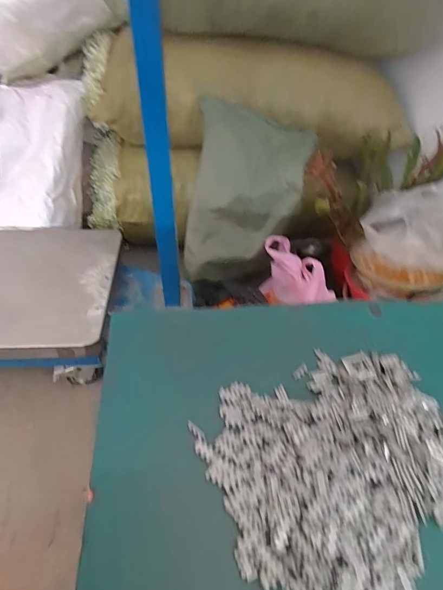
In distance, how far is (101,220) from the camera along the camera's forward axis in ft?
4.771

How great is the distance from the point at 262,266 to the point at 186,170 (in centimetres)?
43.8

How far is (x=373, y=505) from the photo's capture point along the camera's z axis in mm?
302

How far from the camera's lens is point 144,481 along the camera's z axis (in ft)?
1.067

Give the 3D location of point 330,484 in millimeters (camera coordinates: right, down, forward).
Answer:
(93, 162, 311)

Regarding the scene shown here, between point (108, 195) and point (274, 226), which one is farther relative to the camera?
point (108, 195)

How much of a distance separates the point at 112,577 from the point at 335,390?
256mm

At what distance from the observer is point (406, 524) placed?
0.301m

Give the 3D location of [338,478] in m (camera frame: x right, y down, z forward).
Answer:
(0.101, 0.157, 0.312)

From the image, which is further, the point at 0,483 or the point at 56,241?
the point at 56,241

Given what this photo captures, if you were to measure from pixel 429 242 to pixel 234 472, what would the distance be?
36.98 inches

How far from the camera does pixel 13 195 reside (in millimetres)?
1367

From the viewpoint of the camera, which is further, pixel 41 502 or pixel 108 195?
pixel 108 195

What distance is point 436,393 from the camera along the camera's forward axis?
1.560ft

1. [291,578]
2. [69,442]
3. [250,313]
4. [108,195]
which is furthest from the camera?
[108,195]

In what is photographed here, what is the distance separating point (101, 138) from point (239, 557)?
1.572 m

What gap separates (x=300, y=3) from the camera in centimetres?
96.9

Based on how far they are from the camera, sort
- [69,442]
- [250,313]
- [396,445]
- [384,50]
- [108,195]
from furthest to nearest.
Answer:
[108,195]
[384,50]
[69,442]
[250,313]
[396,445]

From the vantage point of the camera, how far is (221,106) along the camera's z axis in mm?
1107

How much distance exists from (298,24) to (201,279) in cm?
80.2

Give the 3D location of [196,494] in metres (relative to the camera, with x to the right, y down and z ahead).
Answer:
(-0.022, 0.175, 0.319)

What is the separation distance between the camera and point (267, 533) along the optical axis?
295 millimetres

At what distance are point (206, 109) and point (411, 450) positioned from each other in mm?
1068
